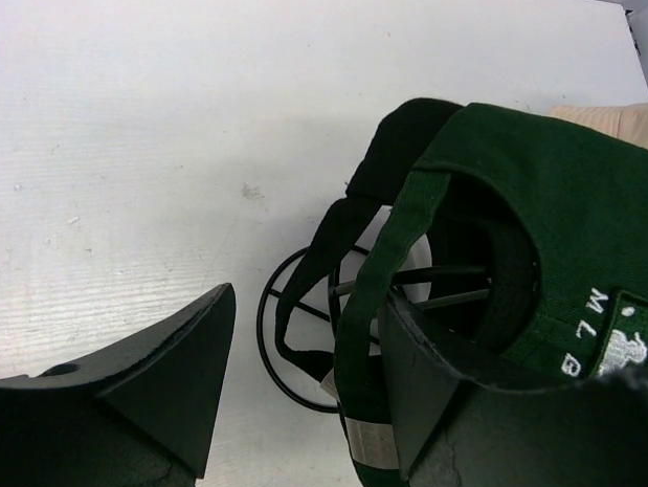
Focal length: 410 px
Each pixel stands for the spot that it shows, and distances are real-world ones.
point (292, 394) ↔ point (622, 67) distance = 0.65 m
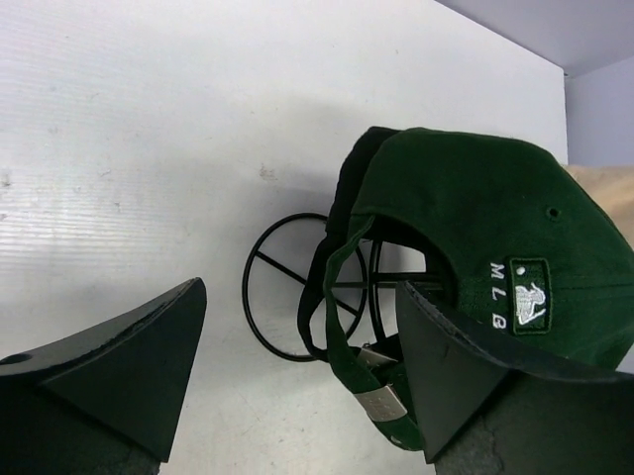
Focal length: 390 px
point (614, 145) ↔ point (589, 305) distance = 0.72 m
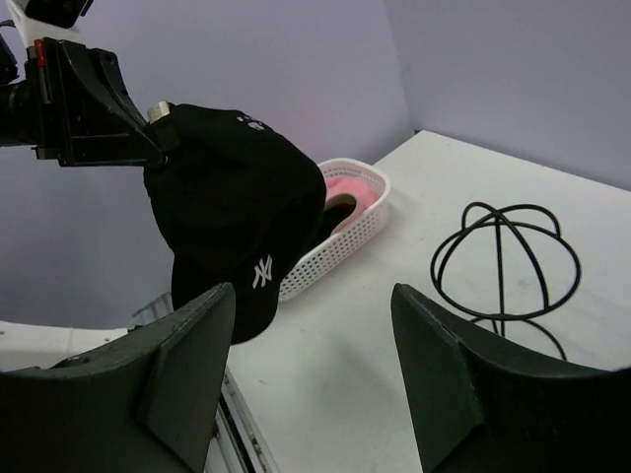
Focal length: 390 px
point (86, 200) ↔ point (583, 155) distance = 0.90 m
